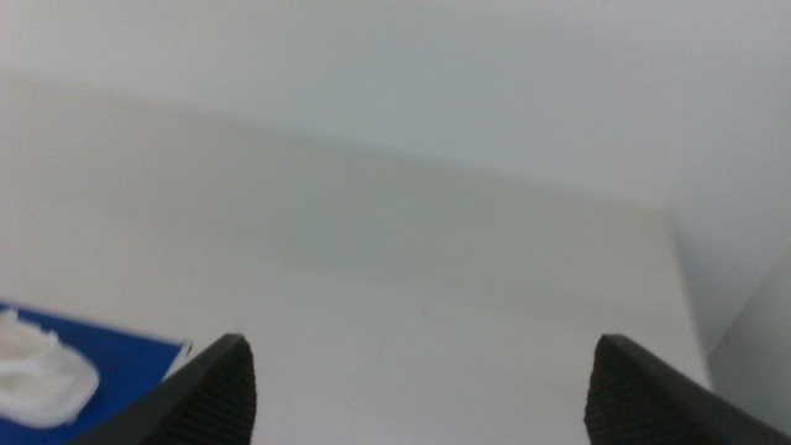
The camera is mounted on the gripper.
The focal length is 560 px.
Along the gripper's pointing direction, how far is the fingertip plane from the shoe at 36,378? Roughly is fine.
19 cm
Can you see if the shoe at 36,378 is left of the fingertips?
yep
